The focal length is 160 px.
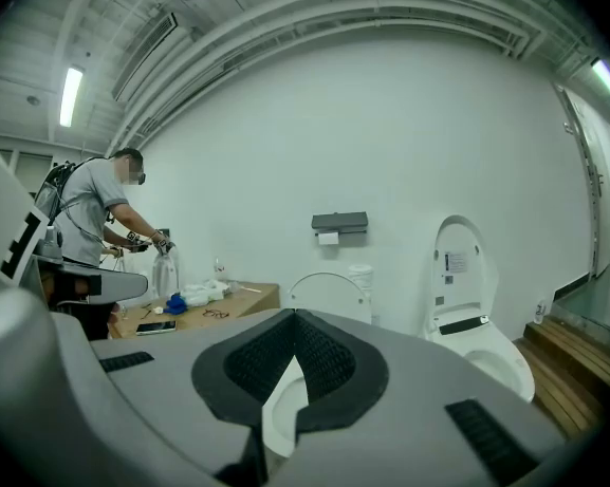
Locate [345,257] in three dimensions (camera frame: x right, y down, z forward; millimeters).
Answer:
(223, 77, 879)

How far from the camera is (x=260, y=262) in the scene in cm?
103.2

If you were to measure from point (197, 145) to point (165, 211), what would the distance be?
0.797 meters

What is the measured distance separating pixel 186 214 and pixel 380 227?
154.3 centimetres

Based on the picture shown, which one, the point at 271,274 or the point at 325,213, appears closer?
the point at 325,213

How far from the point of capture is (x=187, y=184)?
1.194 meters

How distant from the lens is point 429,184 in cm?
70.4

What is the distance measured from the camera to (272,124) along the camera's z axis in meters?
0.907

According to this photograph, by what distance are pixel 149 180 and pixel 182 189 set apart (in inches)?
36.67

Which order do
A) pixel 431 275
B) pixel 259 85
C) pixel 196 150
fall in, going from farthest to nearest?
pixel 196 150, pixel 259 85, pixel 431 275

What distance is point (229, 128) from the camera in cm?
100.9

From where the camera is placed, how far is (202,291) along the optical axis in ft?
2.571

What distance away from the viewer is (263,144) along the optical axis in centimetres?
94.0

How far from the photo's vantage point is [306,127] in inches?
33.43

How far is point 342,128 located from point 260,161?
0.557m

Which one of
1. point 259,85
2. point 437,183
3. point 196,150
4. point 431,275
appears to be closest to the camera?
point 431,275

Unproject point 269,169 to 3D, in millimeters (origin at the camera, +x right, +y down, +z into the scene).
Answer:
(-229, -475, 946)

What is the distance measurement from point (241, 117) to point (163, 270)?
134.0 centimetres

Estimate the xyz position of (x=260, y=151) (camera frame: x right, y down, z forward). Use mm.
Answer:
(-296, -619, 951)

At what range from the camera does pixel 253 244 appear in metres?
1.034

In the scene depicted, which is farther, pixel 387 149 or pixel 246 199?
pixel 246 199

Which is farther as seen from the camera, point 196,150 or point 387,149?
point 196,150

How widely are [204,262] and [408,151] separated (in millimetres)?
1632
